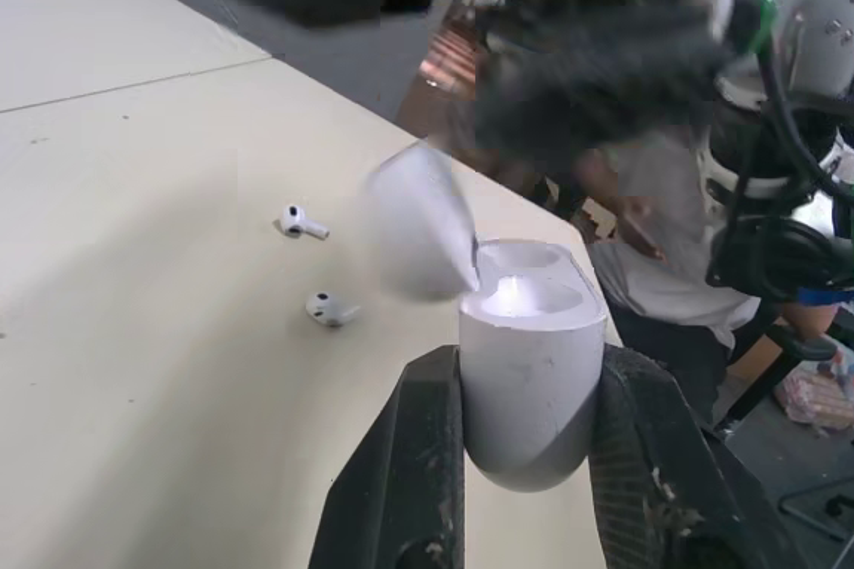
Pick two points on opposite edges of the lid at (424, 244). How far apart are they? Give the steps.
Real size: about 2.2 cm
Opposite edges: (390, 157), (447, 301)
Size in pixels = sqrt((447 - 390)^2 + (301 - 157)^2) = 155 px
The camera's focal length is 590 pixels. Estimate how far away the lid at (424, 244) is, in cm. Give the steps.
Distance from the camera = focal length * real size / size in pixels = 590 * 2.2 / 155 = 8.4 cm
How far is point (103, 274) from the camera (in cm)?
23.4
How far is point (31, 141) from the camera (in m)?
0.276
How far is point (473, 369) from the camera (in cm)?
8.2
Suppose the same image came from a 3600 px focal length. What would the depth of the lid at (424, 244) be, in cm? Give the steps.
Distance from the camera = focal length * real size / size in pixels = 3600 * 2.2 / 155 = 51.1 cm
